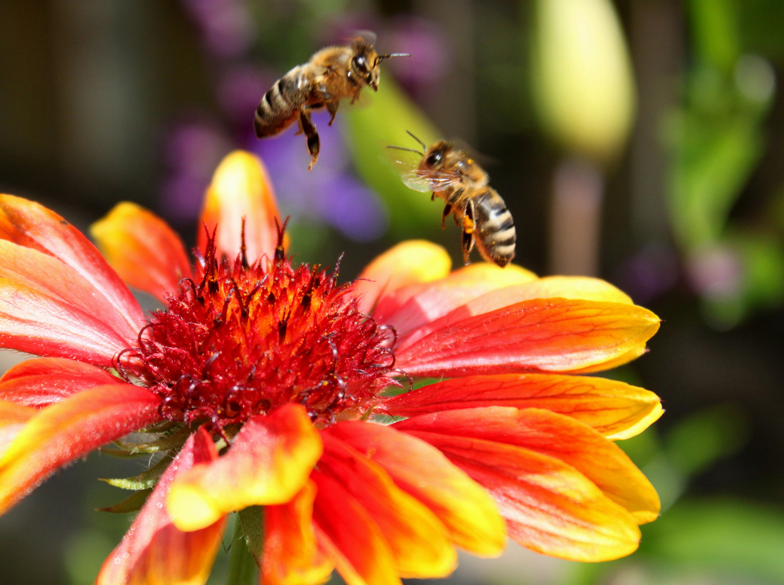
Input: Quick check: width of the bee with striped abdomen at (319, 88)? A rough figure will do.
Output: 6 mm.
Input: How long would the bee with striped abdomen at (319, 88) be if I held it up to a ruler? A rough figure will do.
Output: 17 mm.
Input: The fuzzy disc floret at (262, 344) length? A rough figure will do.
Output: 21 mm.
Input: Can you estimate how long the red flower petal at (540, 393) is? A rough figure will do.
Output: 22 mm.
